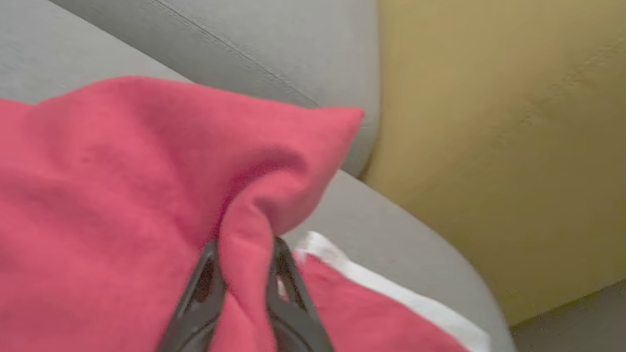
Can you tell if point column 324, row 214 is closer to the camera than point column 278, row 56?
Yes.
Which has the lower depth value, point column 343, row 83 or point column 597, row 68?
Point column 597, row 68.
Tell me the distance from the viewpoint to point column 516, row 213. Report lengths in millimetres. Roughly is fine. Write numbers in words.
Four hundred ninety-one millimetres.
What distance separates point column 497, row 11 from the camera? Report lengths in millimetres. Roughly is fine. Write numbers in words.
Five hundred sixty-seven millimetres.
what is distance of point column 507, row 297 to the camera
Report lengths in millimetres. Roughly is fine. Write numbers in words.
Five hundred eighty millimetres.
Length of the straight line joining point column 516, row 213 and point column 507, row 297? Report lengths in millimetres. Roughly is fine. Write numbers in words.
One hundred fifty-three millimetres.
